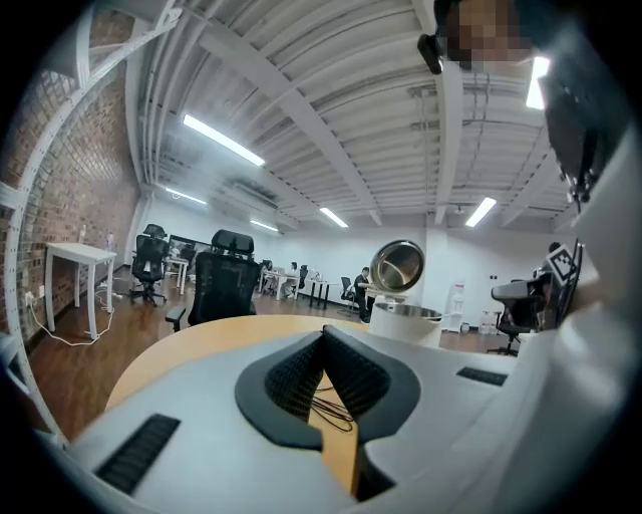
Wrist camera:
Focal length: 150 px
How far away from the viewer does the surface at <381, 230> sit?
4.27 metres
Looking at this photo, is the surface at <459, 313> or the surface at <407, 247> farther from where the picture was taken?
the surface at <459, 313>
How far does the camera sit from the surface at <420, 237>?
3.71 metres
